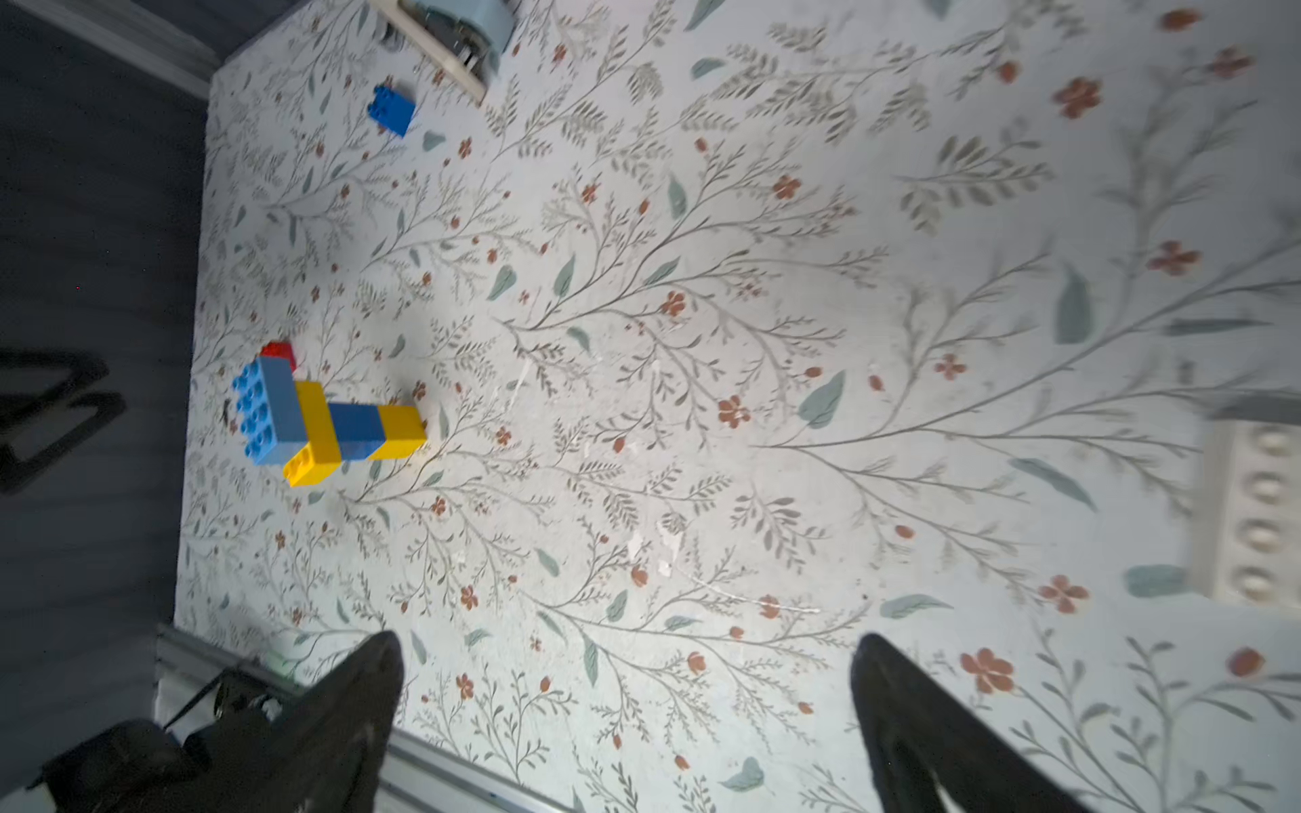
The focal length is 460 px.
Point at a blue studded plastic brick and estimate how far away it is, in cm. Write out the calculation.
Position in the image: (273, 427)
Edges: (258, 358), (280, 464)
Size in pixels = √((280 − 258)² + (464 − 358)²) = 108 px
Actual size ≈ 6.9 cm
Distance = focal length × actual size / size in pixels = 460 × 6.9 / 108 = 29.4 cm
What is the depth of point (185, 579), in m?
0.578
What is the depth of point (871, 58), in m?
0.251
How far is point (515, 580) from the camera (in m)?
0.341
